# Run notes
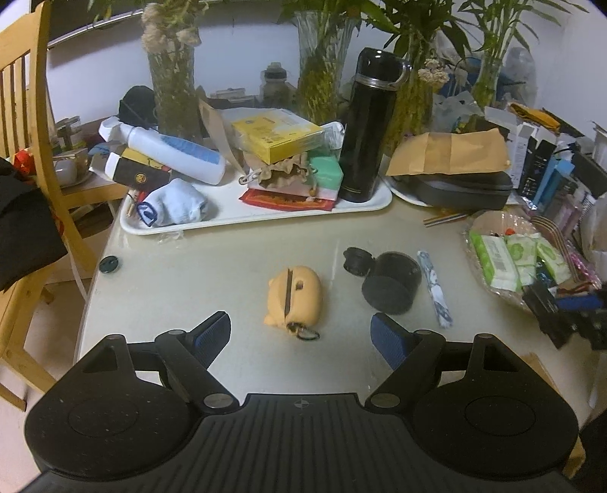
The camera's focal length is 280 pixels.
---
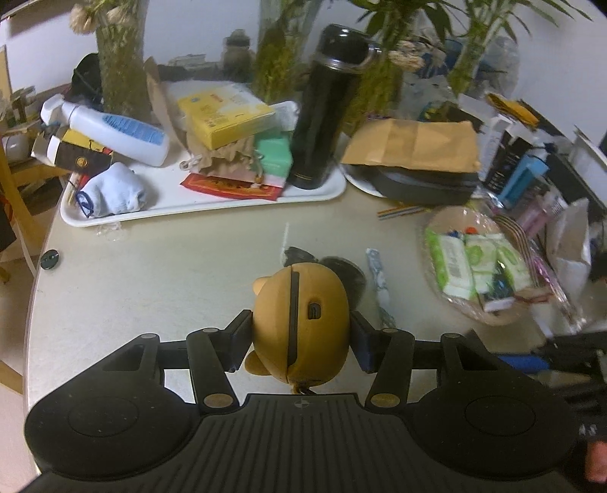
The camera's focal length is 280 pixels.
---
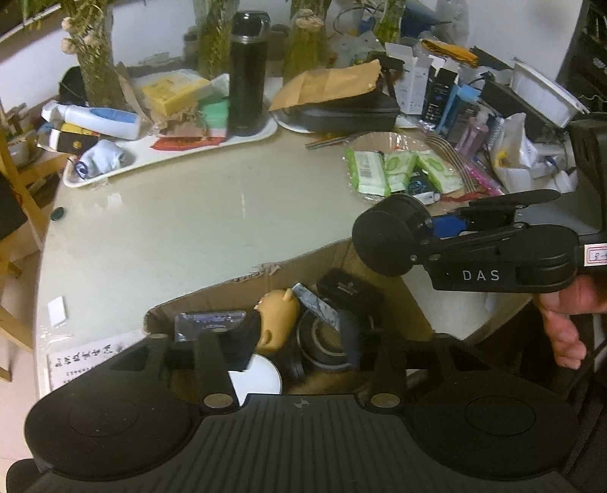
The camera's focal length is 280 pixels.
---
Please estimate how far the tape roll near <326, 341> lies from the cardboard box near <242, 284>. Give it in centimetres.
approx. 10cm
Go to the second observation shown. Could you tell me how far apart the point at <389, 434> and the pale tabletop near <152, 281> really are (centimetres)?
approx. 29cm
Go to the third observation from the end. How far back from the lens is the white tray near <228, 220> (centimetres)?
approx. 36cm
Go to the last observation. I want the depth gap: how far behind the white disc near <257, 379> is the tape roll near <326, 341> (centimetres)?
approx. 7cm
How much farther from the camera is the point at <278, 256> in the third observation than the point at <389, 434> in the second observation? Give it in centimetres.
31cm
